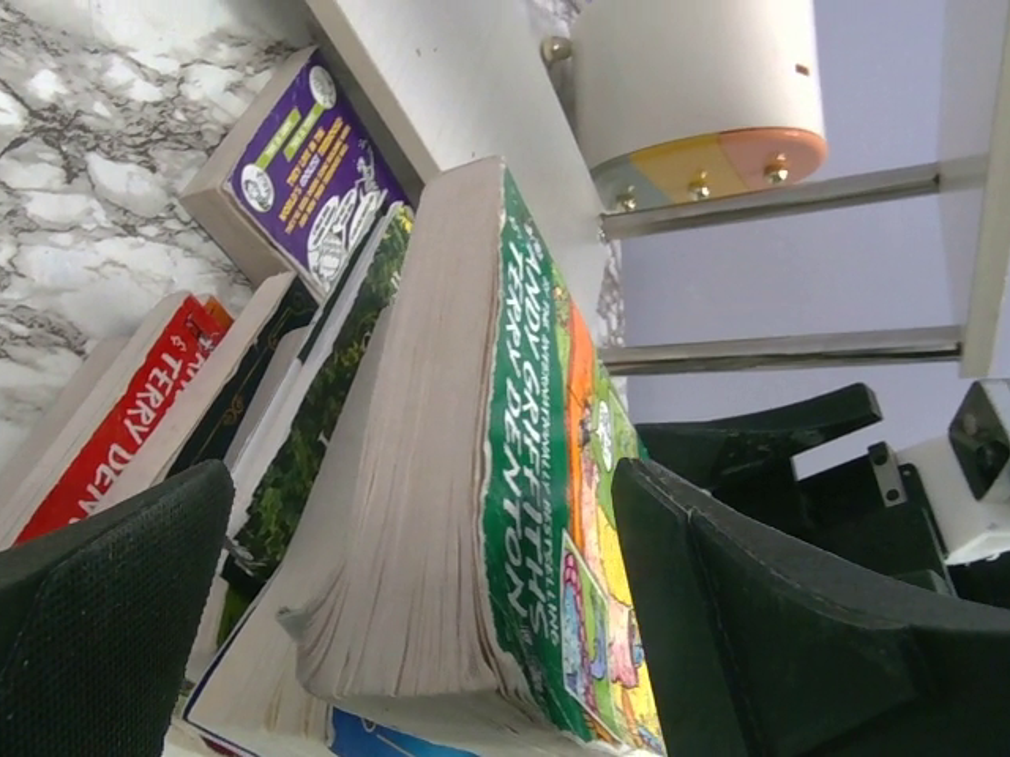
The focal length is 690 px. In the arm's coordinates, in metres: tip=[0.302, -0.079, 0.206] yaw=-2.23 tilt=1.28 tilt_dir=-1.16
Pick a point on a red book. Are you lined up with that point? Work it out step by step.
Red book: at (193, 331)
Going straight down, the gripper lands at: (419, 472)
Error right in the image ≈ 0.042 m (measured in the arm's xy plane; from this camera angle, the point appears left of the landing spot)
Error up in the image ≈ 0.052 m
Image right, in the arm's axes = (cos(yaw), sin(yaw)) = (cos(-2.23), sin(-2.23)) = (-0.612, -0.790)
Image up, in the arm's axes = (-sin(yaw), cos(yaw)) = (0.790, -0.612)
Move = error right × image right + error up × image up = 0.042 × (-0.612, -0.790) + 0.052 × (0.790, -0.612) = (0.015, -0.065) m
New position = tip + move = (0.302, -0.079) + (0.015, -0.065) = (0.317, -0.144) m
Distance to move = √(0.015² + (-0.065)²) = 0.067 m
Lined up (within 0.02 m)? 0.067 ≥ 0.02, so no
